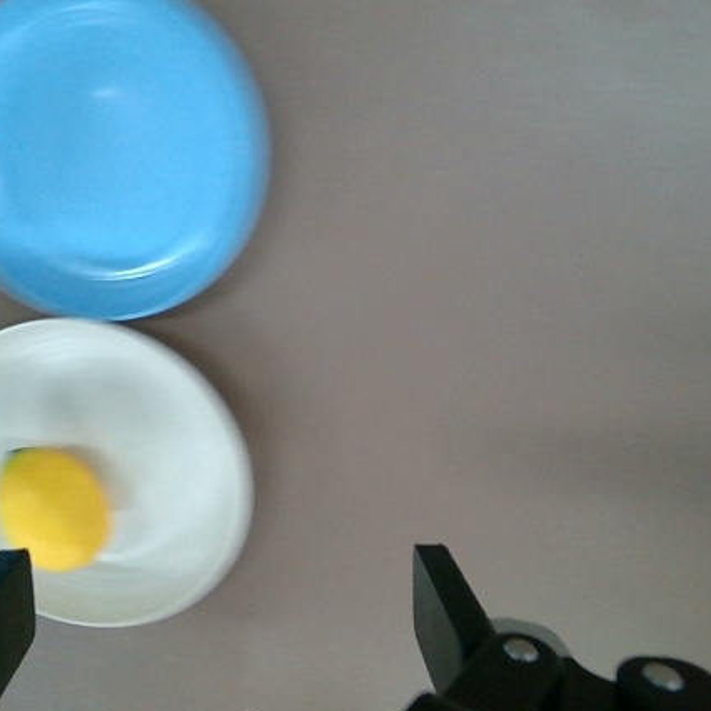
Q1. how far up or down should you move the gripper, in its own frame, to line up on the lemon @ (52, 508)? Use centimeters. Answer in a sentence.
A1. For the arm to point straight at the lemon @ (52, 508), its up/down shift in the tool frame is 8.1 centimeters down.

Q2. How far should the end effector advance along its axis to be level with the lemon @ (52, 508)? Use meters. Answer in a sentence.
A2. The approach depth from the fingertips to the lemon @ (52, 508) is about 0.227 meters.

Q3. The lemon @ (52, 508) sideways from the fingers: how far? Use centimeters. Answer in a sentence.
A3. The off-center distance of the lemon @ (52, 508) from the gripper centerline is 11.9 centimeters to the left.

